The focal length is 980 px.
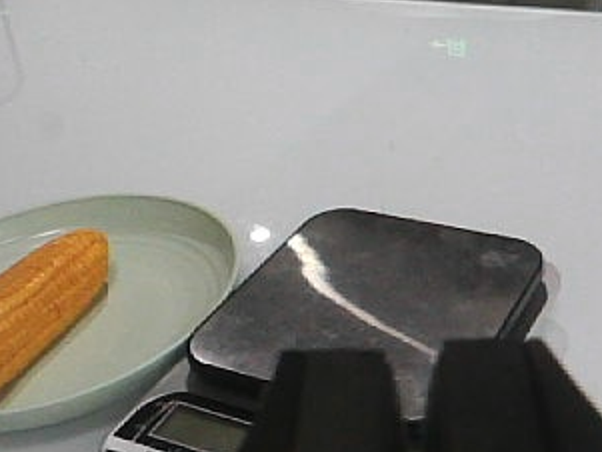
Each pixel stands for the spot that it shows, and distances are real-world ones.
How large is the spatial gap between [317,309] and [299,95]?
0.362 m

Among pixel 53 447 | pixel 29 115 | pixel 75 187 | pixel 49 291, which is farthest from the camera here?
pixel 29 115

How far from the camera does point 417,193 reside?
0.636 metres

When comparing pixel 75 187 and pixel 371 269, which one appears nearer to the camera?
pixel 371 269

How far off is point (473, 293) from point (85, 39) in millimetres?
642

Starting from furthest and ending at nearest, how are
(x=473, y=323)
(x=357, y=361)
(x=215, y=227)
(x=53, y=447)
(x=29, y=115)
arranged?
(x=29, y=115)
(x=215, y=227)
(x=53, y=447)
(x=473, y=323)
(x=357, y=361)

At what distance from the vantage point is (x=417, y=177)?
2.147 ft

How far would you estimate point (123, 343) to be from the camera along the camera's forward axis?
1.725 feet

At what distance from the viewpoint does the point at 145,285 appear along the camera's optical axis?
22.49 inches

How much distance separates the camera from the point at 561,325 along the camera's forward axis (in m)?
0.498

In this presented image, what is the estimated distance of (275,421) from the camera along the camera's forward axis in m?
0.097

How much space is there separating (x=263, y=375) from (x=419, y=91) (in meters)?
0.397

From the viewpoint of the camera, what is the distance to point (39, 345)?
0.516m

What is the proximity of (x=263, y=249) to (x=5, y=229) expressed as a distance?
0.155 meters

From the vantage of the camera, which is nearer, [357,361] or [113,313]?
[357,361]

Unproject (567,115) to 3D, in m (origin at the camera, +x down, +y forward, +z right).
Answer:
(-0.081, 0.703, 0.194)

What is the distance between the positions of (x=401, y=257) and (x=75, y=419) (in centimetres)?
17.5

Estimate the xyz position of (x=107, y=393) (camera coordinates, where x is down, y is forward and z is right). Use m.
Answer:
(0.075, 0.464, -0.087)

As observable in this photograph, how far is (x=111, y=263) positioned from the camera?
0.597m

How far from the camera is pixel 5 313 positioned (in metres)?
0.501

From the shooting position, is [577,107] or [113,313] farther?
[577,107]

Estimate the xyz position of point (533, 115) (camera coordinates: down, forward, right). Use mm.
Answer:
(-81, 711, 171)

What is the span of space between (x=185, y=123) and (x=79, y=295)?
273 millimetres
